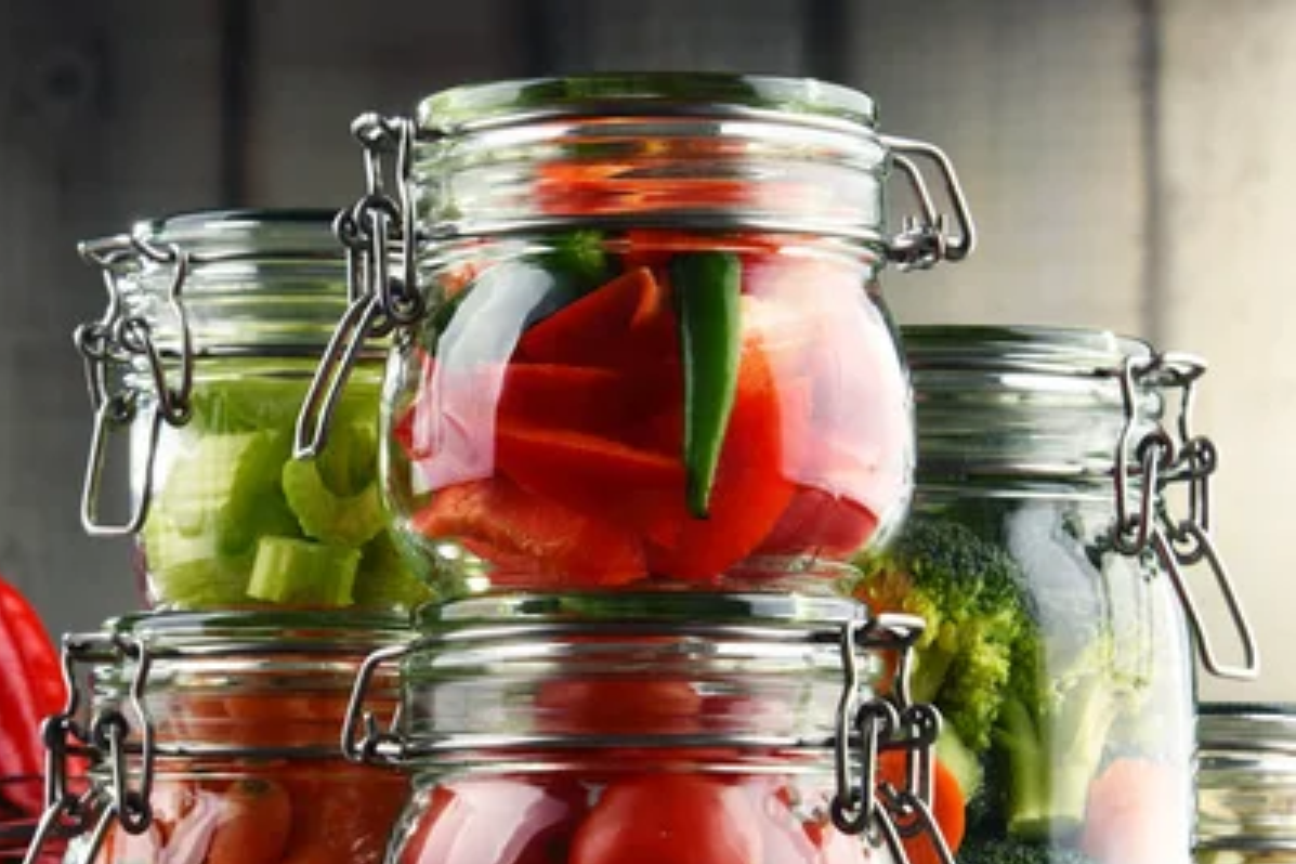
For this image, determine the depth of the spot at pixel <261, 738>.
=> about 884mm
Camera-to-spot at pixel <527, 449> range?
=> about 814mm
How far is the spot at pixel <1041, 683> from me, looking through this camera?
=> about 875mm
